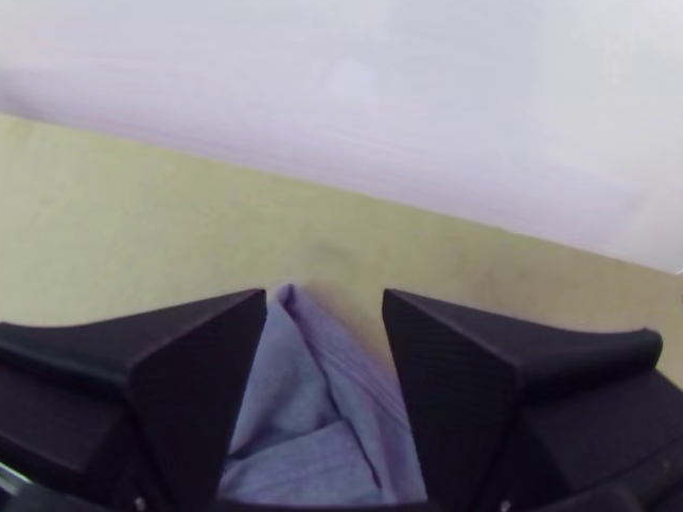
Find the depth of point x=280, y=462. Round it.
Estimated at 6 in.
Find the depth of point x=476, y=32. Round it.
Estimated at 8 in.
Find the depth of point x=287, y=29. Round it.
Estimated at 9 in.
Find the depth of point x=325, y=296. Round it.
Estimated at 8 in.
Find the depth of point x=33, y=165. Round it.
Estimated at 8 in.
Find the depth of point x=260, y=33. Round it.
Estimated at 10 in.
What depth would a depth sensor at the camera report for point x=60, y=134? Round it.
Around 9 in.
